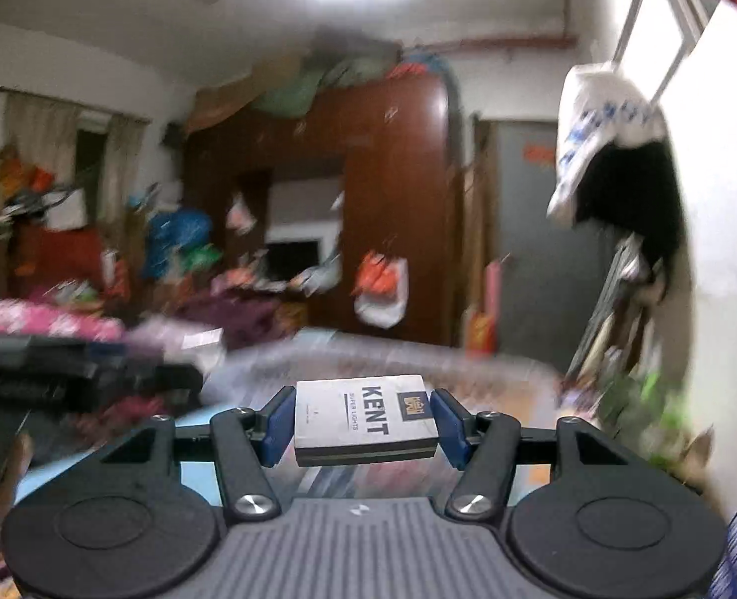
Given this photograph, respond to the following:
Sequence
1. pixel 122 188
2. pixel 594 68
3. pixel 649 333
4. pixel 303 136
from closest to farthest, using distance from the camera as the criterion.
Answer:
1. pixel 594 68
2. pixel 649 333
3. pixel 303 136
4. pixel 122 188

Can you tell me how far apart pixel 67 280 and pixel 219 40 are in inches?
103.04

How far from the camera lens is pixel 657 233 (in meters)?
0.883

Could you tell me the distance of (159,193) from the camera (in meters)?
3.229

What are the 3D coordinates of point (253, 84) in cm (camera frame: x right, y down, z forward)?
(-105.3, -198.3, 287.5)

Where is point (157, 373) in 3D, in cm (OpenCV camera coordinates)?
(-16.5, 5.7, 25.2)

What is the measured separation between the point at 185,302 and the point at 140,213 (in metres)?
2.602

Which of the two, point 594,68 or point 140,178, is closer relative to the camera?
point 594,68

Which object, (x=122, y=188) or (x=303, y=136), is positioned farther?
(x=122, y=188)

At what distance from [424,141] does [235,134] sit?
176.9 cm

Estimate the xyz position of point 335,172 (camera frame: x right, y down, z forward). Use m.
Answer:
(-0.273, -1.065, 2.970)

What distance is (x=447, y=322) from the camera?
241.9cm

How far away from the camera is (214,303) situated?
112.3 centimetres

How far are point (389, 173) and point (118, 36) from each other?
3.148 meters

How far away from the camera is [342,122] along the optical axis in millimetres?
2548

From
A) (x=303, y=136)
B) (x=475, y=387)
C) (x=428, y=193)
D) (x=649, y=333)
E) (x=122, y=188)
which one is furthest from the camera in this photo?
(x=122, y=188)

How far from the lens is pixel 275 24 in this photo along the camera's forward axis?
2.582 metres

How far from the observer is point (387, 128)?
7.911ft

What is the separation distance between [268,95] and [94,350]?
3207mm

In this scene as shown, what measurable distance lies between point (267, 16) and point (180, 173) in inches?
73.59

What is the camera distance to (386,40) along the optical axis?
2.511m

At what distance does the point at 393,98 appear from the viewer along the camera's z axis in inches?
93.24

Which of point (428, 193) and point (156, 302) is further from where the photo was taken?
point (156, 302)
